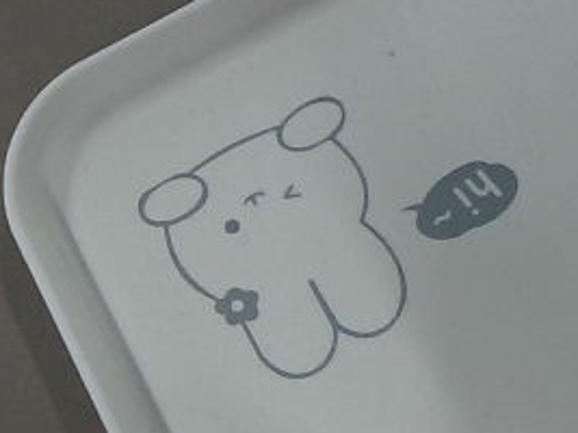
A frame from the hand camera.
distance camera to point x=405, y=338 (cm):
24.7
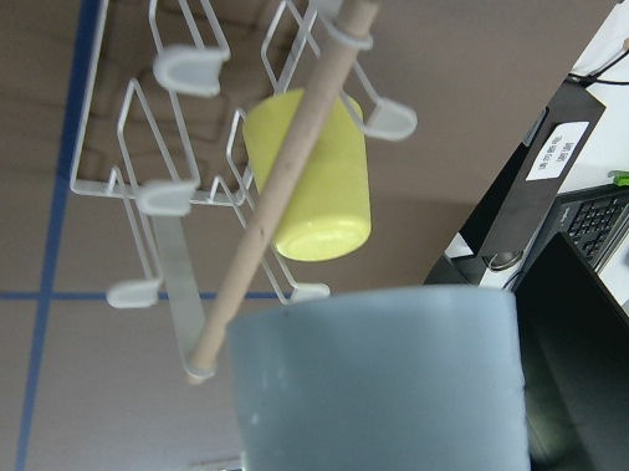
distance camera to point x=455, y=410 (cm):
10.6
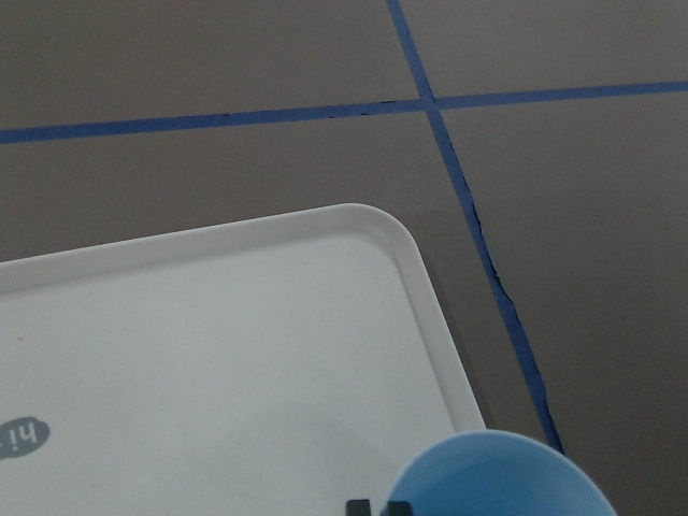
distance camera to point x=653, y=196 (cm):
33.1
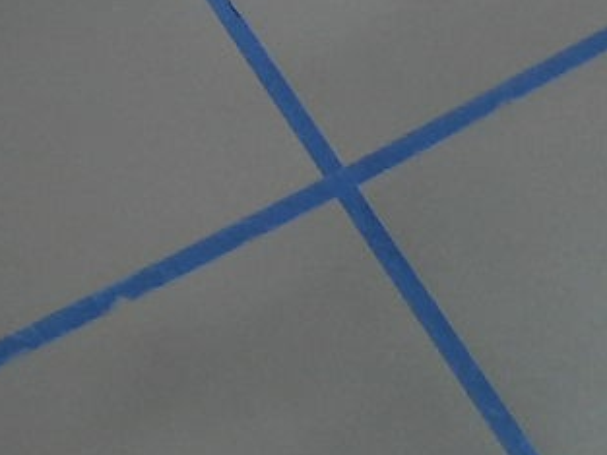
distance camera to point x=37, y=343 (cm):
32.9
